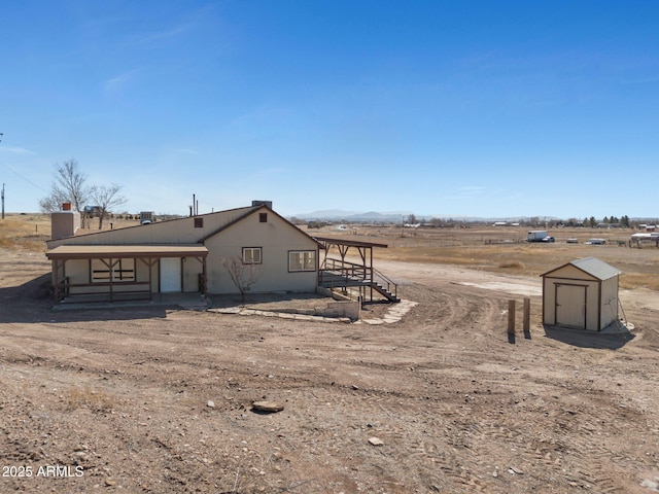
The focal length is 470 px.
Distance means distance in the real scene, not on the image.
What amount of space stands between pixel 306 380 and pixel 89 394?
14.9ft

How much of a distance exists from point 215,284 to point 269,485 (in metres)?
18.6

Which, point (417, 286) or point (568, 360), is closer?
point (568, 360)

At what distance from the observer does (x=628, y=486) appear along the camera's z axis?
7039 millimetres

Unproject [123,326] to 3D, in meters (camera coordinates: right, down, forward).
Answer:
(-7.11, 2.75, 16.25)

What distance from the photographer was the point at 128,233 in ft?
77.4

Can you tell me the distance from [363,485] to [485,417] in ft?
12.3

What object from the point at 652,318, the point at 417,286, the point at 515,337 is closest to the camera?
the point at 515,337

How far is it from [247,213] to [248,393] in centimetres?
1573

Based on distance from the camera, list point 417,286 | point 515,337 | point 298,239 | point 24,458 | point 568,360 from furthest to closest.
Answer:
point 417,286 → point 298,239 → point 515,337 → point 568,360 → point 24,458

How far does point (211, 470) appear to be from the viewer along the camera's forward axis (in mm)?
6785

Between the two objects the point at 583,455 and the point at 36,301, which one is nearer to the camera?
the point at 583,455

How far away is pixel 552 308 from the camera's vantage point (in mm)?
19562

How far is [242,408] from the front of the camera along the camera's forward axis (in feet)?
30.2

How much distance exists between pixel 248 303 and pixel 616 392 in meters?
15.2

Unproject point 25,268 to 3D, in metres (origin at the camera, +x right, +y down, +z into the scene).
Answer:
(-20.84, 1.45, 32.31)

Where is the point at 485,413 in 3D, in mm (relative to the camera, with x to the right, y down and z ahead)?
(3166, 3375, 9578)

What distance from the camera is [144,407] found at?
29.1ft

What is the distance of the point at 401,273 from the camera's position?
38.8 m

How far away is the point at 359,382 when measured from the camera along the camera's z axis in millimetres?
11102

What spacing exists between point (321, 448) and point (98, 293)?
1744cm

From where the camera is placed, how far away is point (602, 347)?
16312 mm

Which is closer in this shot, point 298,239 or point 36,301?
point 36,301
